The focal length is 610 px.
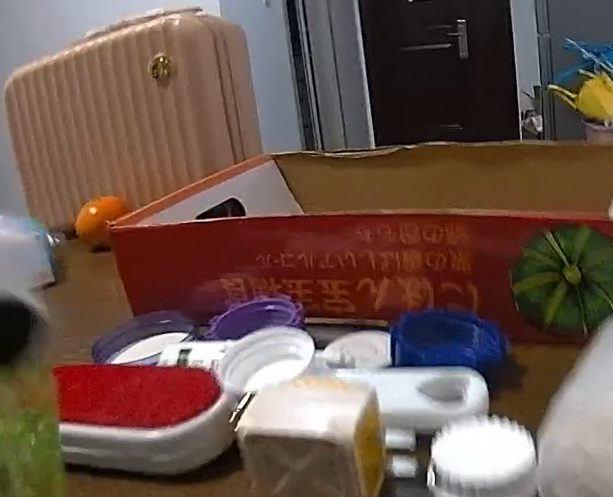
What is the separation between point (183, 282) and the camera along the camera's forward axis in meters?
0.355

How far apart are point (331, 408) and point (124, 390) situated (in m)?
0.106

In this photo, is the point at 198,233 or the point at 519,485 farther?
the point at 198,233

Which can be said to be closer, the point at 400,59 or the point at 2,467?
the point at 2,467

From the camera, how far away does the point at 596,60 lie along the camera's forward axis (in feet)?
7.333

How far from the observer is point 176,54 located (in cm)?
60.6

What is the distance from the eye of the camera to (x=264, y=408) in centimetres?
19.7

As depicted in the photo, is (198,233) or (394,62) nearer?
(198,233)

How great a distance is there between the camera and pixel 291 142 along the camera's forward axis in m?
3.520

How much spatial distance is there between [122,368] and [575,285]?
211 millimetres

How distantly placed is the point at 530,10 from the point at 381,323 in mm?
4440

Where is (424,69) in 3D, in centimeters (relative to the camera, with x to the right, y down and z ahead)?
(85.1, -139.7, 448.0)

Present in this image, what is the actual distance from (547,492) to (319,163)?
39.3cm

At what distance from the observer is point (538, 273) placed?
0.867 ft

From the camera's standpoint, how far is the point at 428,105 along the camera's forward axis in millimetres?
4552

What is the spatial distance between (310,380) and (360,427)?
0.030 m

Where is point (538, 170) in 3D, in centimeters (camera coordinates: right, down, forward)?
(17.7, -6.6, 45.1)

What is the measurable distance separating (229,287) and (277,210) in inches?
7.28

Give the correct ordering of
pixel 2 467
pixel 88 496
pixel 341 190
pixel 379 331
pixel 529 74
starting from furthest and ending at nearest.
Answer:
pixel 529 74
pixel 341 190
pixel 379 331
pixel 88 496
pixel 2 467

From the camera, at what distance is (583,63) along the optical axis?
2476 millimetres

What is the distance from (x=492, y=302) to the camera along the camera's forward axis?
0.280 m

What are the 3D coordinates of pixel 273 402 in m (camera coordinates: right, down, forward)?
(-0.012, 0.051, 0.199)

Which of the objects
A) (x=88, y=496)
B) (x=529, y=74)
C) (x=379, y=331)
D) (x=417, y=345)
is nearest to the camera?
(x=88, y=496)
